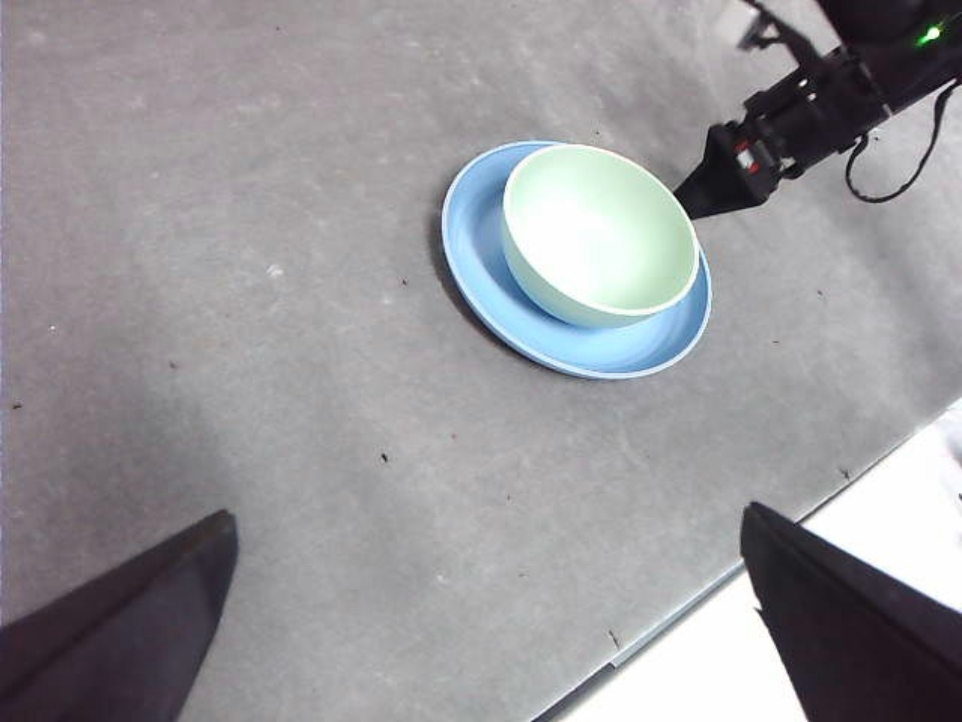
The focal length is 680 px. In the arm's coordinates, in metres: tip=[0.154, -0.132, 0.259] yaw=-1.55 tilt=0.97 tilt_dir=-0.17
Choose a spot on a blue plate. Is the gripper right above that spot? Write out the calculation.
Blue plate: at (639, 349)
Spot straight below the gripper: (355, 708)
Error right in the image: about 0.166 m
Error up in the image: about 0.223 m
Image right, in the arm's axes = (cos(yaw), sin(yaw)) = (cos(-1.55), sin(-1.55)) = (0.021, -1.000)
Image up, in the arm's axes = (-sin(yaw), cos(yaw)) = (1.000, 0.021)
Move = error right * image right + error up * image up = 0.166 * (0.021, -1.000) + 0.223 * (1.000, 0.021) = (0.226, -0.161) m
New position = tip + move = (0.154, -0.132) + (0.226, -0.161) = (0.380, -0.293) m
Length of the move = sqrt(0.226^2 + (-0.161)^2) = 0.277 m
Lined up (within 0.02 m)? 0.277 >= 0.02, so no
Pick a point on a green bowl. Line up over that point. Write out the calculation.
Green bowl: at (598, 239)
Spot straight below the gripper: (355, 708)
Error right in the image: about 0.145 m
Error up in the image: about 0.321 m
Image right, in the arm's axes = (cos(yaw), sin(yaw)) = (cos(-1.55), sin(-1.55)) = (0.021, -1.000)
Image up, in the arm's axes = (-sin(yaw), cos(yaw)) = (1.000, 0.021)
Move = error right * image right + error up * image up = 0.145 * (0.021, -1.000) + 0.321 * (1.000, 0.021) = (0.324, -0.138) m
New position = tip + move = (0.154, -0.132) + (0.324, -0.138) = (0.478, -0.270) m
Length of the move = sqrt(0.324^2 + (-0.138)^2) = 0.352 m
Lined up before the move (within 0.02 m)? 0.352 >= 0.02, so no
